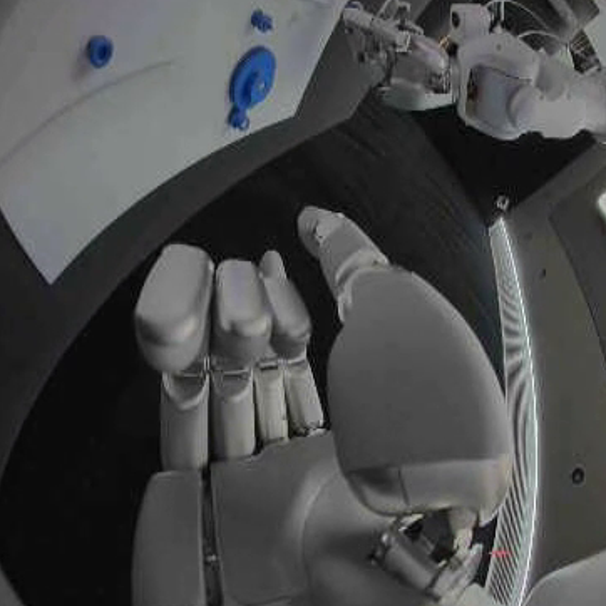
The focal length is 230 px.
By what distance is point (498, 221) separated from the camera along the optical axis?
1.93 metres

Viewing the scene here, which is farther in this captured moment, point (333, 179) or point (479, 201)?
point (479, 201)

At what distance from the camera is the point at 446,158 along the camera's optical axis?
2038mm

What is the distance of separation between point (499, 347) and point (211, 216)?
6.244ft

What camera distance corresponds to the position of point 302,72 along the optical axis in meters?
0.26

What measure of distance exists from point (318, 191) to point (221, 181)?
0.72m

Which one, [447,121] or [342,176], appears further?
[447,121]

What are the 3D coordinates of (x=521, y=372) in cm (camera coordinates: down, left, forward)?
(37.7, -143.3, 101.6)

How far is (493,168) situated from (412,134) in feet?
3.31

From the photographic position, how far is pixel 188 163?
215 mm

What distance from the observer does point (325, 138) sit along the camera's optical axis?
3.681 ft

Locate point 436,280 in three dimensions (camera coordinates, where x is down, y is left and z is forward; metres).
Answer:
(-0.103, -0.742, 1.116)

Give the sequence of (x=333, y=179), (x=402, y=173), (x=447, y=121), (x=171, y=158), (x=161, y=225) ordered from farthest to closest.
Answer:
(x=447, y=121), (x=402, y=173), (x=333, y=179), (x=161, y=225), (x=171, y=158)

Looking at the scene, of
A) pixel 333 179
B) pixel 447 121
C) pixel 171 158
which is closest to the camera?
pixel 171 158

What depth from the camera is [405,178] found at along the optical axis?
1.37 meters

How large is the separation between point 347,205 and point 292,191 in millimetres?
277

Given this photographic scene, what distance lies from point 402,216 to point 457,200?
112.7 centimetres

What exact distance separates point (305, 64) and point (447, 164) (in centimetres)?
253.4

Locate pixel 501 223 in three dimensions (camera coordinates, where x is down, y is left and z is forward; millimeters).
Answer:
(-732, -2216, 1853)

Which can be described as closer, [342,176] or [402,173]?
[342,176]

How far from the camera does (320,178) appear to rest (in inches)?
39.28

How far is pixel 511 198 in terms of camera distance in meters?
1.72

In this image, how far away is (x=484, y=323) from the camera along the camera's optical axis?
1.24 meters
